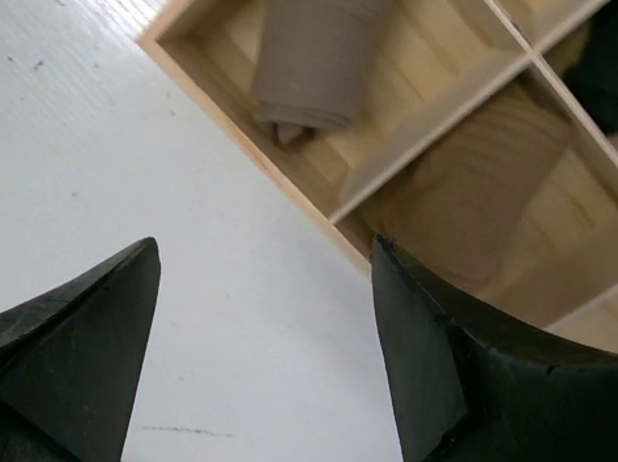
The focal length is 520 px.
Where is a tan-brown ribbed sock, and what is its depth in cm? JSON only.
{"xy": [455, 212], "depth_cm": 22.3}
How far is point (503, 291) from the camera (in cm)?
27.7
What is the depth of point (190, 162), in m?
0.28
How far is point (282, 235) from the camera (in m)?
0.29
